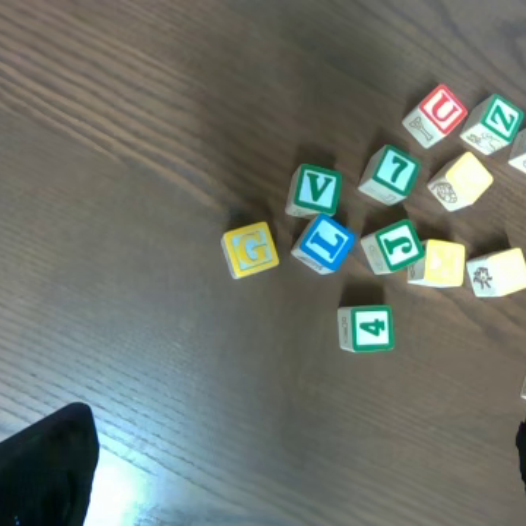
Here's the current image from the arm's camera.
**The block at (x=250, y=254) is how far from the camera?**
310 mm.

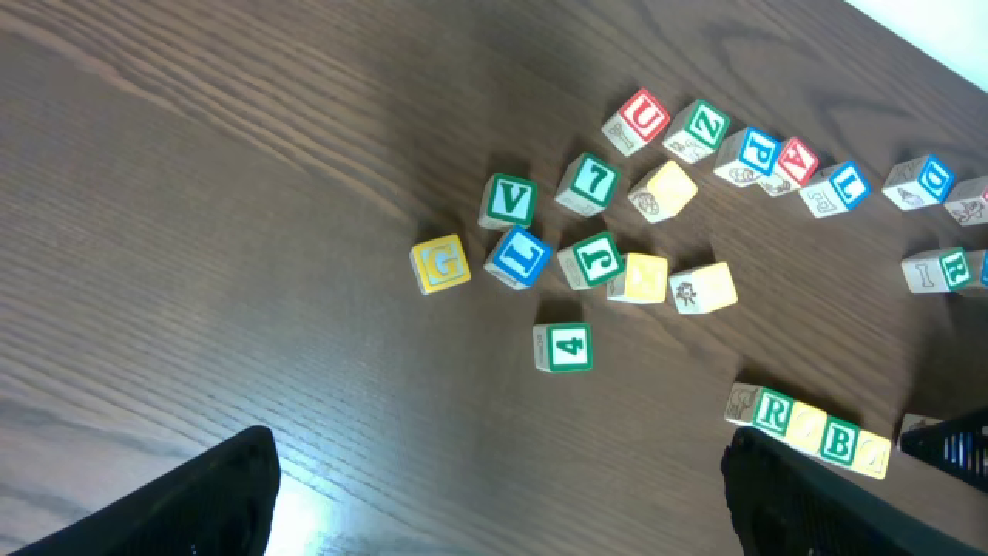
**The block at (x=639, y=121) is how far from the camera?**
350 mm.

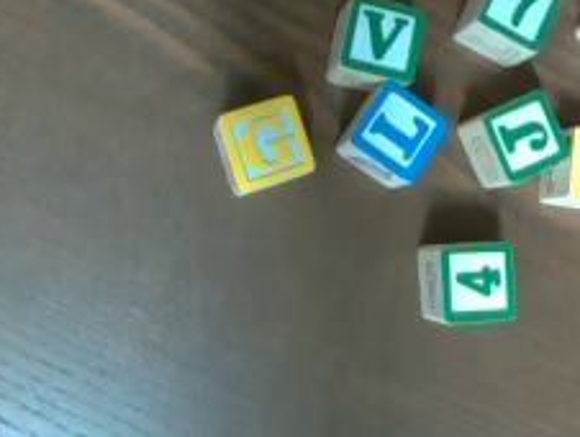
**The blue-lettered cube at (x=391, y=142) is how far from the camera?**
322 mm.

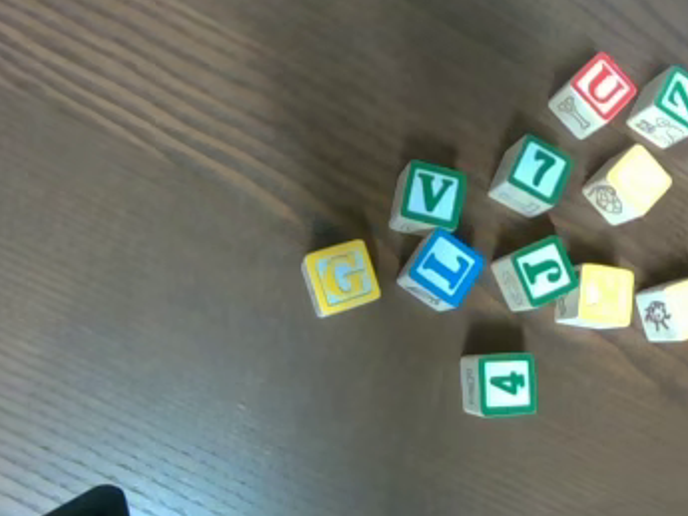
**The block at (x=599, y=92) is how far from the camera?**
352 mm.

